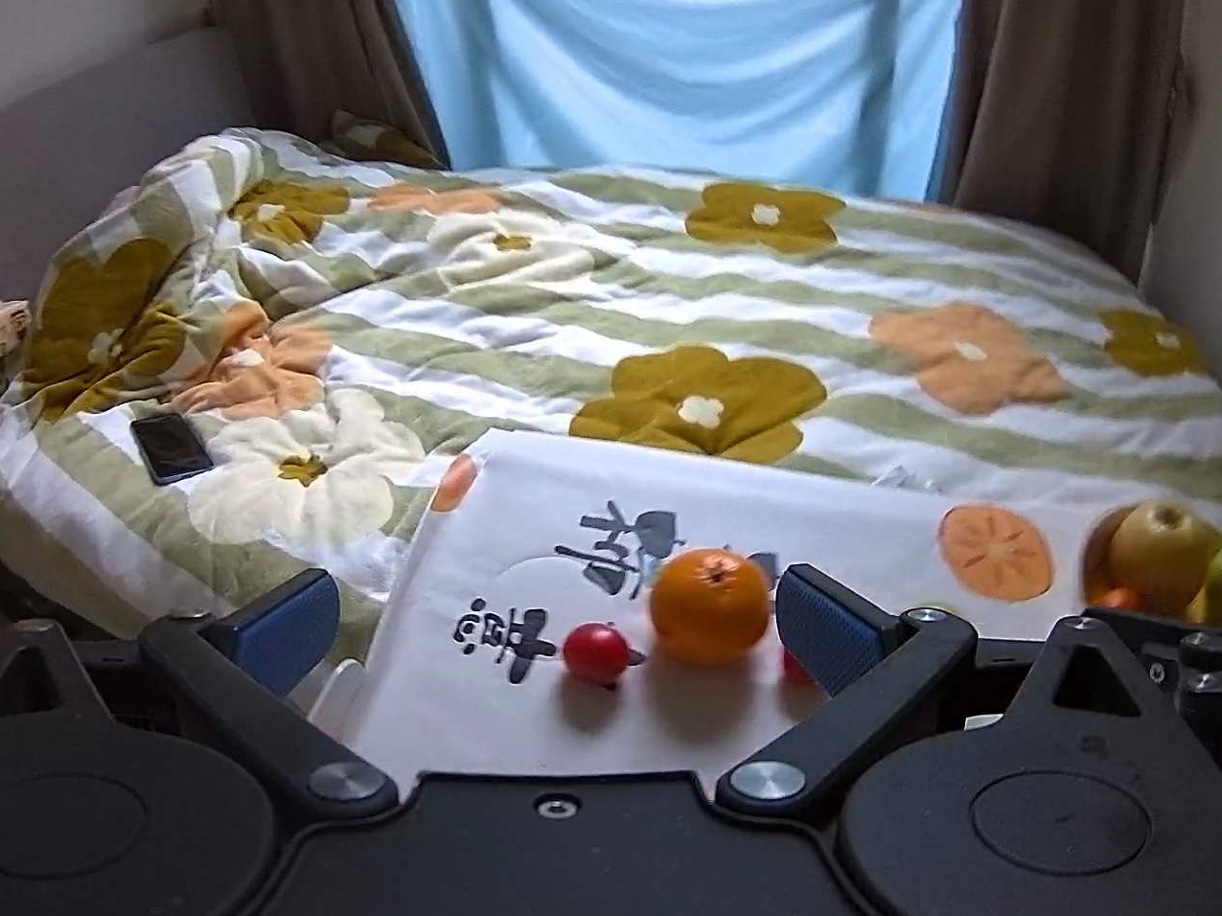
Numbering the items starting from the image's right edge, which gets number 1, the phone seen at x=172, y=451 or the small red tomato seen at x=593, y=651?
The small red tomato.
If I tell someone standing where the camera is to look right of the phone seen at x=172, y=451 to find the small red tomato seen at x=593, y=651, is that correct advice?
Yes.
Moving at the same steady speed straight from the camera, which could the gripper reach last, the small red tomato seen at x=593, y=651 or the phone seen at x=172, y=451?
The phone.
